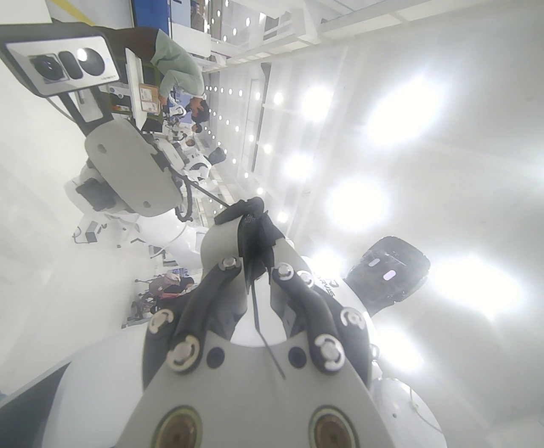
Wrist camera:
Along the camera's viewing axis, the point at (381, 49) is 3.1 meters out.
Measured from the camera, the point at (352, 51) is 3.4 meters away.
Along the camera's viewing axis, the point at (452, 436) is 2.5 meters out.
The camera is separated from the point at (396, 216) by 3.0 meters.
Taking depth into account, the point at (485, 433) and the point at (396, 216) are 2.7 meters apart.
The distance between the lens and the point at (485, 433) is 2.2 meters.
